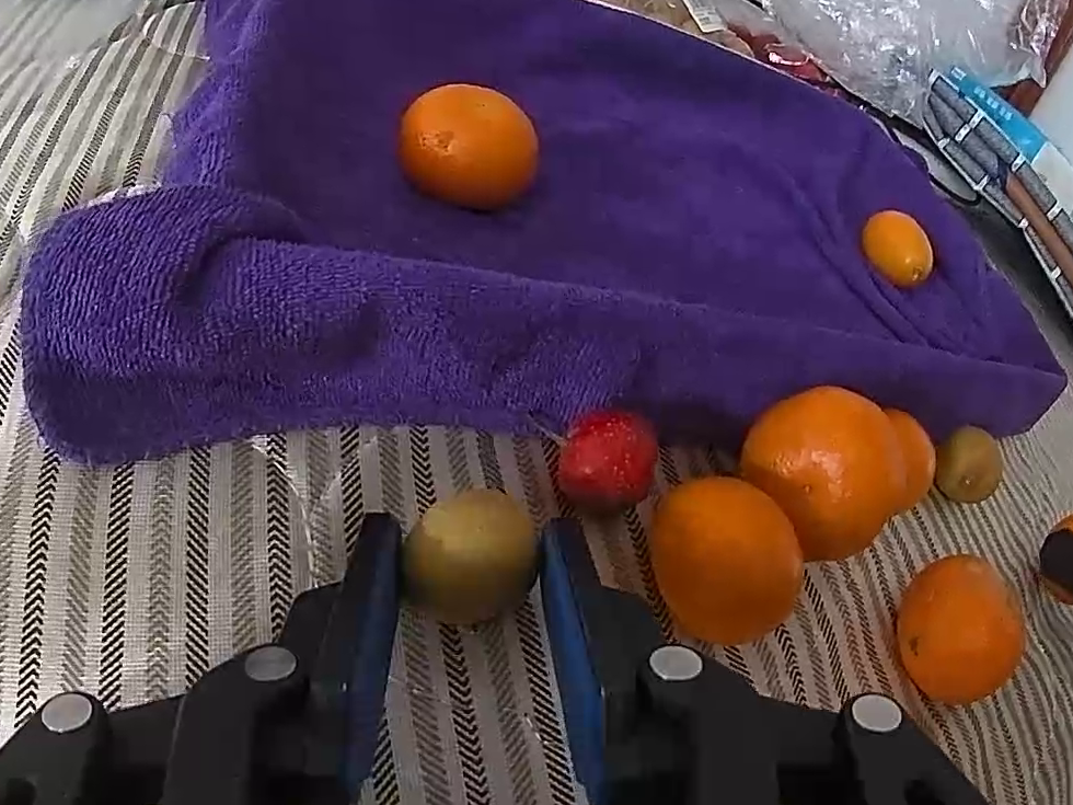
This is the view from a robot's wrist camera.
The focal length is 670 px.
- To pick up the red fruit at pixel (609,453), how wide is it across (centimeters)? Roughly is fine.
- 2 centimeters
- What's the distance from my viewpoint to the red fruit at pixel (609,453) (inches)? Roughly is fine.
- 5 inches
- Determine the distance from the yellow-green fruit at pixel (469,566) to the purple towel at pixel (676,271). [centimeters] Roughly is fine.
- 13 centimeters
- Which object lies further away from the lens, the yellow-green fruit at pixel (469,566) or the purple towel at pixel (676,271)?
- the purple towel
